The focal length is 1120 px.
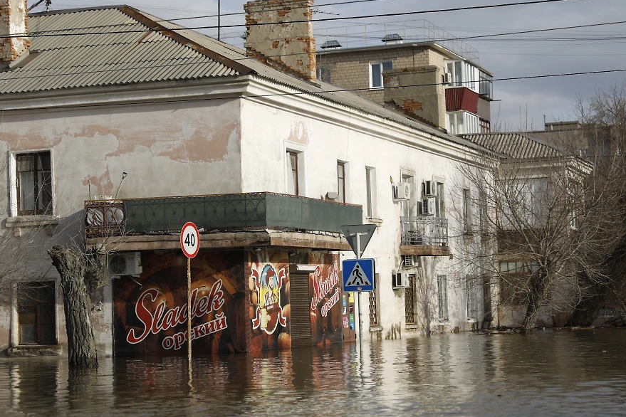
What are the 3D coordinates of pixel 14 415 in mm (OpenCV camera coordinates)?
(-3498, 2425, 13181)

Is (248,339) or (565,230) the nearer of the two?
(248,339)

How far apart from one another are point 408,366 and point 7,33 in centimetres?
1529

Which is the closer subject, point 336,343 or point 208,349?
point 208,349

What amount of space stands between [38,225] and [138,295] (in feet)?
10.4

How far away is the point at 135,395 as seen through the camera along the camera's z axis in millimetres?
15311

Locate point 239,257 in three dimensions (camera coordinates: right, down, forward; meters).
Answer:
(-1.71, 1.15, 26.13)

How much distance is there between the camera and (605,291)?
42.9 meters

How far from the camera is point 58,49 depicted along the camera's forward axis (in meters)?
29.9

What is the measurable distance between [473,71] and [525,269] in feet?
108

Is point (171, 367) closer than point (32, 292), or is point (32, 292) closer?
point (171, 367)

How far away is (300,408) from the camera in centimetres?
1308

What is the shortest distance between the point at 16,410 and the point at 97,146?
1418 centimetres

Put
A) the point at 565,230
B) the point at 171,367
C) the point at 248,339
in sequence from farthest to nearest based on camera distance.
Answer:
the point at 565,230, the point at 248,339, the point at 171,367

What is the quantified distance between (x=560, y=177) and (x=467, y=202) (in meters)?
5.07

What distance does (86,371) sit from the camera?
846 inches

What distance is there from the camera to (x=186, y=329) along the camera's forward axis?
26.4 m

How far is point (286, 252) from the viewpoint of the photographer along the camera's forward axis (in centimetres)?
2836

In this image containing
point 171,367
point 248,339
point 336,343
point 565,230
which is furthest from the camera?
point 565,230

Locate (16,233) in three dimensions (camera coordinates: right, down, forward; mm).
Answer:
(-7337, 606, 27683)

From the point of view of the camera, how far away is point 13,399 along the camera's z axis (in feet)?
50.7

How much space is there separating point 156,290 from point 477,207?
17.5m

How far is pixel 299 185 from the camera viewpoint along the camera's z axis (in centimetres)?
2964
